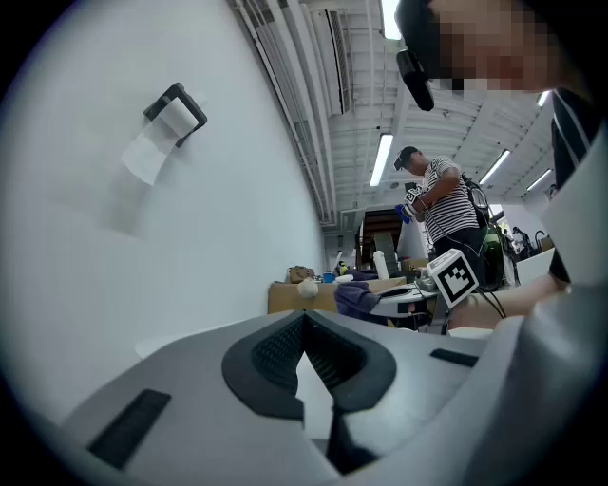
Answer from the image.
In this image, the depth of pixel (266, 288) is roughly 0.854 metres.
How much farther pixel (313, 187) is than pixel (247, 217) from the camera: 2.177 metres.
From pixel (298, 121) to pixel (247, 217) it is 1.889 metres.
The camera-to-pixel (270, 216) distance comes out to 1.010 metres.
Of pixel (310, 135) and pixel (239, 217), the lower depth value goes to pixel (239, 217).
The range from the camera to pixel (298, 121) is 1.710 metres.
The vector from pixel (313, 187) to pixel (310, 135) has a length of 1.114 metres.
